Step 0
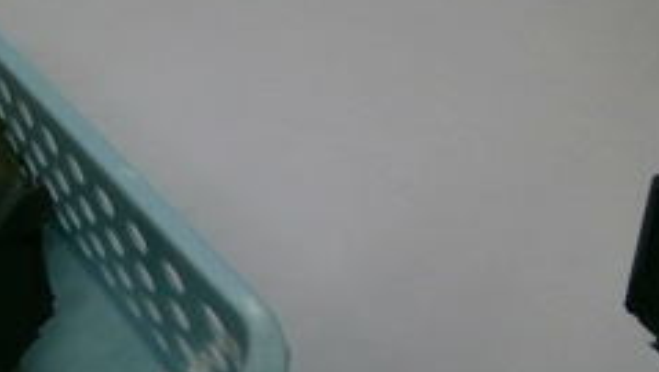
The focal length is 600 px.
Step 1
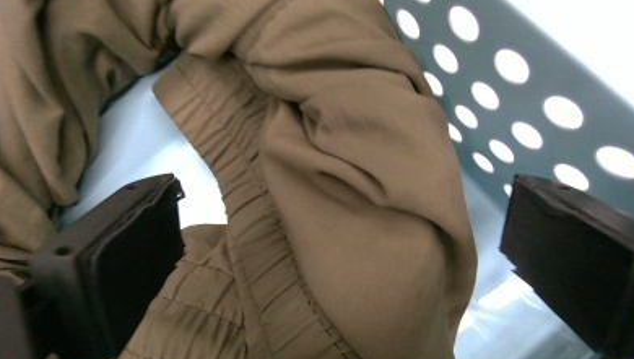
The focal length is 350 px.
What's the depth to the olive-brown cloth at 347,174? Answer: Around 0.09 m.
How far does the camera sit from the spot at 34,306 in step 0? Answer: I'd say 0.08 m.
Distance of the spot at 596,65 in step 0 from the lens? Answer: 0.29 m.
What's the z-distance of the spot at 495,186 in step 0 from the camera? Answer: The spot at 495,186 in step 0 sits about 0.24 m away.
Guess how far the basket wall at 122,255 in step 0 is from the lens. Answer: Roughly 0.16 m from the viewpoint.
